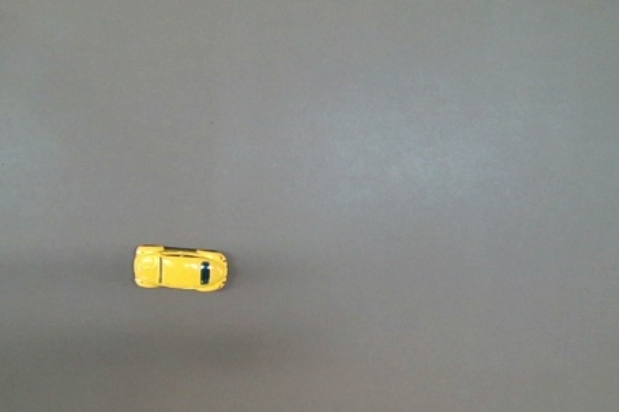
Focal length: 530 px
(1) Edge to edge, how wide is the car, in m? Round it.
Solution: 0.04
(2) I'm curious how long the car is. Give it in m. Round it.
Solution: 0.10
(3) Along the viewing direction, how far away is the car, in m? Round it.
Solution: 0.58
